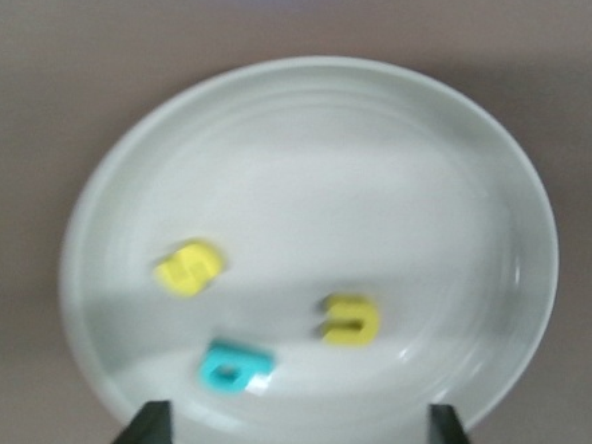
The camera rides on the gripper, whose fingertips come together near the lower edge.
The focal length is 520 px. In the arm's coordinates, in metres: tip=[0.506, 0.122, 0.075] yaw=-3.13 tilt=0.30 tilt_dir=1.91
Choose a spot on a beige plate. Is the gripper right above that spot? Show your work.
Beige plate: pixel (347, 165)
Going straight down, the gripper lands at: (294, 297)
Offset right in the picture ≈ 0.024 m
Offset up in the picture ≈ 0.062 m
Picture right, in the arm's axes = (cos(yaw), sin(yaw)) = (cos(-3.13), sin(-3.13)) = (-1.000, -0.012)
Picture up, in the arm's axes = (-sin(yaw), cos(yaw)) = (0.012, -1.000)
Move = offset right · picture right + offset up · picture up = 0.024 · (-1.000, -0.012) + 0.062 · (0.012, -1.000) = (-0.023, -0.062) m
Goal = tip + move = (0.506, 0.122) + (-0.023, -0.062) = (0.483, 0.060) m
Distance to move = √((-0.023)² + (-0.062)²) = 0.066 m
Lined up (within 0.02 m)? 0.066 ≥ 0.02, so no
